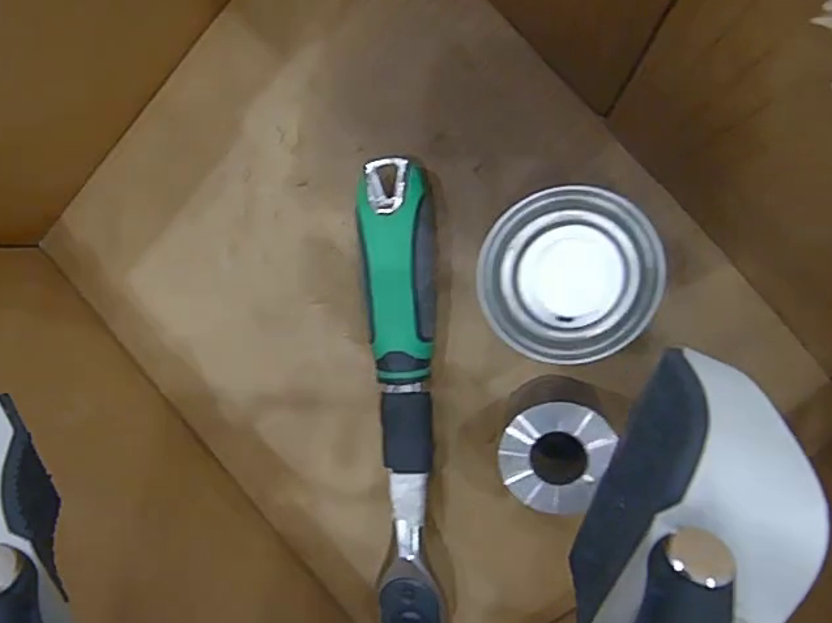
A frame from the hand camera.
Is the can @ 571,271 narrow enough to fit between the fingers when they open to 0.02m?
=> No.
right or left: to end up in the horizontal centre of the frame, which way does the can @ 571,271 move?
=> left
Move the metal cylinder @ 560,438, not the camera: which way, horizontally, gets it centred in the image?
=> left
Within the camera frame, is the metal cylinder @ 560,438 situated up or down from the can @ 571,271?
=> down
